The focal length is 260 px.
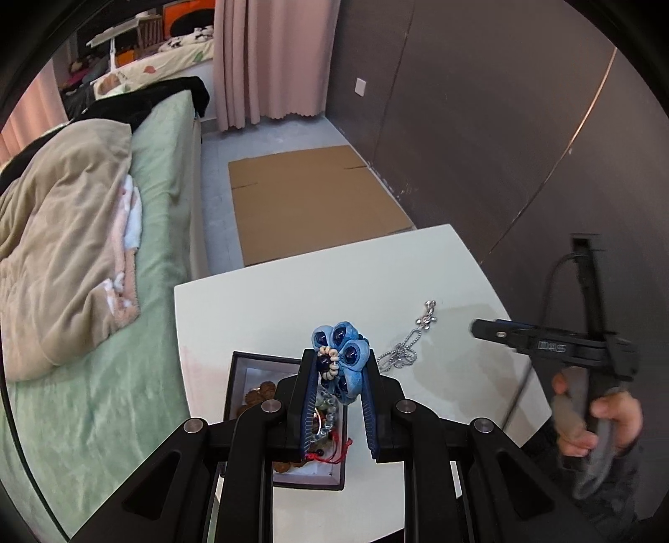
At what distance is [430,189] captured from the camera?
0.87m

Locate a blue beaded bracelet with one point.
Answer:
(343, 349)

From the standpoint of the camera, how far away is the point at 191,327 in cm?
26.9

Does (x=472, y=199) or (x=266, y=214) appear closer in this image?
(x=472, y=199)

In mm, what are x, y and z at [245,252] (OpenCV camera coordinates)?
(-322, -133, 863)

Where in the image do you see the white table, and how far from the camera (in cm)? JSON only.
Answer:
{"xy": [293, 300], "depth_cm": 30.6}

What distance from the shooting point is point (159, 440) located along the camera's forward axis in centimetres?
19.8

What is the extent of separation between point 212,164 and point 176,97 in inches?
18.53

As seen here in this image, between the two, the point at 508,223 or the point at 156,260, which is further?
the point at 508,223

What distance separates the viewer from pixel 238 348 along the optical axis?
0.27m

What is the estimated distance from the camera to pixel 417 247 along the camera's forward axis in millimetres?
370

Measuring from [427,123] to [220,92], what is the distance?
3.589 feet

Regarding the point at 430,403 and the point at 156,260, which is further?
the point at 156,260

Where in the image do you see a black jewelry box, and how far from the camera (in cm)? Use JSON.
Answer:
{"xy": [238, 388], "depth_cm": 21.5}

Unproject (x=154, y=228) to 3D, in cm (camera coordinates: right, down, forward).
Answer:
(-30.9, -10.6, 35.0)

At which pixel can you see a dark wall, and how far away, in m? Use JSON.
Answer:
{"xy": [502, 125], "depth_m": 0.486}

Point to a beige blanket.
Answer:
(62, 233)

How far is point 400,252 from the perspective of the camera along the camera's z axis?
361 millimetres

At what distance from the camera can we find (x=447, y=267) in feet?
1.18

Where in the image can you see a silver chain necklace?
(404, 344)

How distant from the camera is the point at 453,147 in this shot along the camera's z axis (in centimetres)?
68.6

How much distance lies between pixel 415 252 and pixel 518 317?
53.4 centimetres

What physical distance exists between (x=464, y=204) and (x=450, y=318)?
59.0 cm
